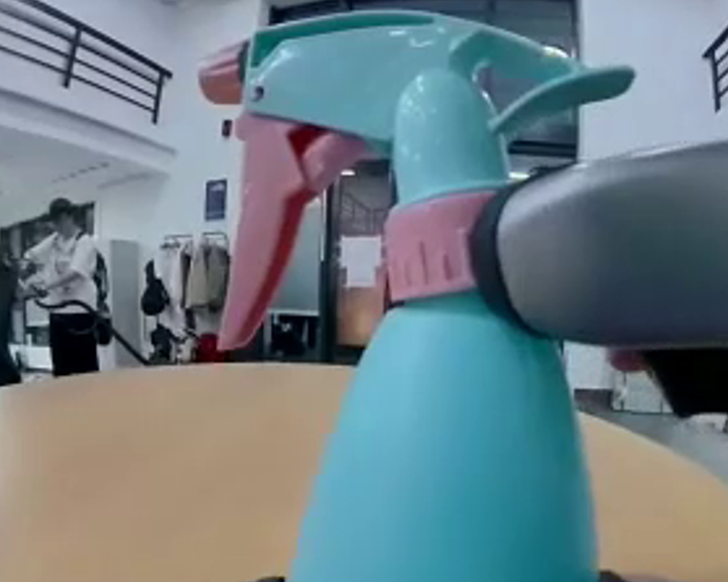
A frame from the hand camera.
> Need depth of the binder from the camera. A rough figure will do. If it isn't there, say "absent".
absent
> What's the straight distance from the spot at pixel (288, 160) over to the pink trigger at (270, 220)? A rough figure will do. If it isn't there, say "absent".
0.02 m
